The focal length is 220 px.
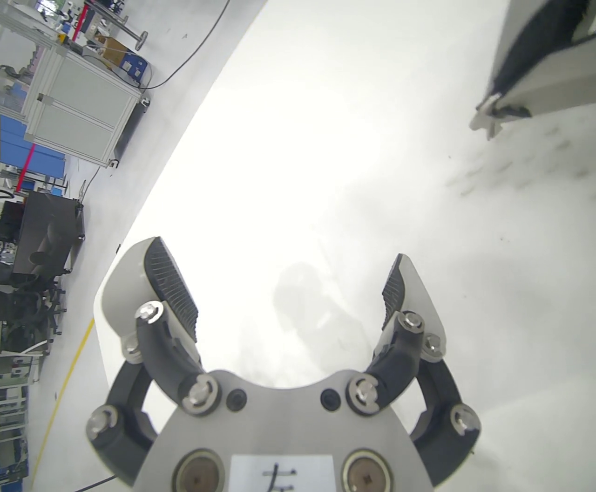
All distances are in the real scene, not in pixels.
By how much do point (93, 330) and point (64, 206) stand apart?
220.7 centimetres

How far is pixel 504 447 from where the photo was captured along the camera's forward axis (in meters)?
0.106

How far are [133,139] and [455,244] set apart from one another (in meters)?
3.307

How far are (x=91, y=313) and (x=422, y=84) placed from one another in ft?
11.529

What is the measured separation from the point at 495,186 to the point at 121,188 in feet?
10.504

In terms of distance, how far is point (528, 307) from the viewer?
0.358ft

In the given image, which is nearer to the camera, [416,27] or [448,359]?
[448,359]

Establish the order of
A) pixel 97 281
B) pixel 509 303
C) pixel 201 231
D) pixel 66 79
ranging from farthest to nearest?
pixel 97 281, pixel 66 79, pixel 201 231, pixel 509 303

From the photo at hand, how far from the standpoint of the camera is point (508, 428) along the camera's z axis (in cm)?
10.7

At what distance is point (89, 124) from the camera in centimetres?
225.6

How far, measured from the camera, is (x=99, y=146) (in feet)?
8.071

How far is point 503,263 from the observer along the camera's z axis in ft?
0.385

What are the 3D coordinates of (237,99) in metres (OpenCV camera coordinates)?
(-0.065, -0.186, 0.273)

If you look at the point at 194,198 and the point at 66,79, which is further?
the point at 66,79

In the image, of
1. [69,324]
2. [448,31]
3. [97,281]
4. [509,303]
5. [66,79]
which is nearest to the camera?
[509,303]

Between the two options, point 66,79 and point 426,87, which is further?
point 66,79

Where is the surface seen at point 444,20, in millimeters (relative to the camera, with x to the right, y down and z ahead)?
(116, -170, 149)

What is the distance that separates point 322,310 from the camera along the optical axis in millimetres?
173

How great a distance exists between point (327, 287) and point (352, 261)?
0.028 metres

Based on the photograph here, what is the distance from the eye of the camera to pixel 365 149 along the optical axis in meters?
0.171

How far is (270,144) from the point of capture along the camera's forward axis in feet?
0.754

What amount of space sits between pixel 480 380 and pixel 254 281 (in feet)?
0.581

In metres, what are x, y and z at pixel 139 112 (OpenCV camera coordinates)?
(-1.796, -1.621, 2.553)
